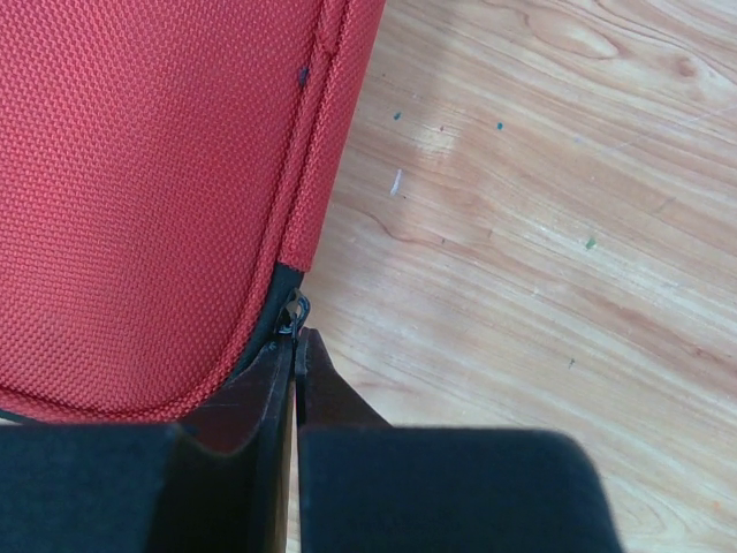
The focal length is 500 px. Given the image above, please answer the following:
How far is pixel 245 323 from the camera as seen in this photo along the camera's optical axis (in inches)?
4.59

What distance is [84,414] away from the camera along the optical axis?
11.1 cm

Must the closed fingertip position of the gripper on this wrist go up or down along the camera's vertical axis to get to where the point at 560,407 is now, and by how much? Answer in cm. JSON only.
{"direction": "down", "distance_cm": 4.0}

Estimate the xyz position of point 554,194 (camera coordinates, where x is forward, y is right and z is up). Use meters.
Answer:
(0.229, 0.082, 0.037)

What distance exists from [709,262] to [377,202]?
0.504ft

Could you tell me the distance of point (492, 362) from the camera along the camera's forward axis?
0.229 metres

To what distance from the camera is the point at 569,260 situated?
23.1cm

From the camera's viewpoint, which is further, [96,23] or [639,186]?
[639,186]

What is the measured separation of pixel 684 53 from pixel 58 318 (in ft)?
0.886

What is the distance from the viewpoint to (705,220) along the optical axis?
0.238m

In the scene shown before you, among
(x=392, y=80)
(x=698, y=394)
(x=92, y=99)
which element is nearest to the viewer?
(x=92, y=99)

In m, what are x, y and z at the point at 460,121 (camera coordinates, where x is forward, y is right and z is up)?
(0.223, 0.040, 0.068)

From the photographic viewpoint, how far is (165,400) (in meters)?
0.115

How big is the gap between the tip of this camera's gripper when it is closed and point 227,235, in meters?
0.044

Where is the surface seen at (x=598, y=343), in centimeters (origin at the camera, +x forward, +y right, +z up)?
(23.4, 10.3, -3.0)

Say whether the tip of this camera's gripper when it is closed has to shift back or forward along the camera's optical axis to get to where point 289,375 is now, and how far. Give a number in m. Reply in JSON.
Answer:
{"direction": "back", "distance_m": 0.042}

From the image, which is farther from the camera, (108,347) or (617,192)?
(617,192)

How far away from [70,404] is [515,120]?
204mm

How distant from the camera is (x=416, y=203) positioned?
222 mm

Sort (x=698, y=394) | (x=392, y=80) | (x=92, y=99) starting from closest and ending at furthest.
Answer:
(x=92, y=99) → (x=392, y=80) → (x=698, y=394)

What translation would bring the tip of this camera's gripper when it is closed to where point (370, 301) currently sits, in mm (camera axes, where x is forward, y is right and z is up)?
(74, 22, 8)

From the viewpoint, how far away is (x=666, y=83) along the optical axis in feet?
0.766

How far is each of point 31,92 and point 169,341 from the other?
66 mm

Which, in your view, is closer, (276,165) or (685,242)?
(276,165)

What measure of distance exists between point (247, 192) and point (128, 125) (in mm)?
31

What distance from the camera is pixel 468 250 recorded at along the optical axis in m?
0.226

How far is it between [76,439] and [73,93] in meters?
0.104
